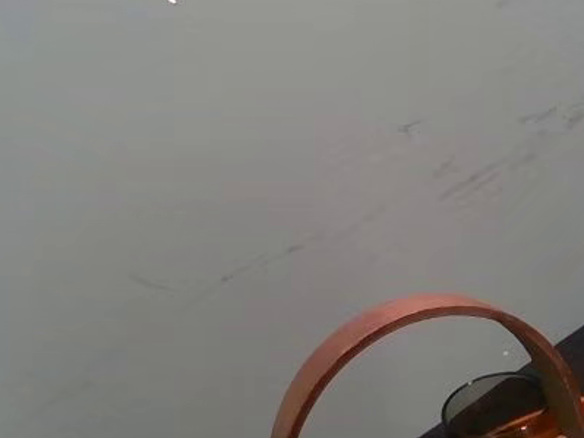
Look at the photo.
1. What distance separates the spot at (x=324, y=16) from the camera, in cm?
about 40 centimeters
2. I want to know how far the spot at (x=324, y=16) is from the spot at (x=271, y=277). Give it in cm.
about 18 centimeters
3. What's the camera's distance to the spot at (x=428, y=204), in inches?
about 17 inches
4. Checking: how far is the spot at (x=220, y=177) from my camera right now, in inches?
about 16 inches
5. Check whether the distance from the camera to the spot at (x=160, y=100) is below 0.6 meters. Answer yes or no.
yes
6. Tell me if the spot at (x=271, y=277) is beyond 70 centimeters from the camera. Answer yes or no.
no
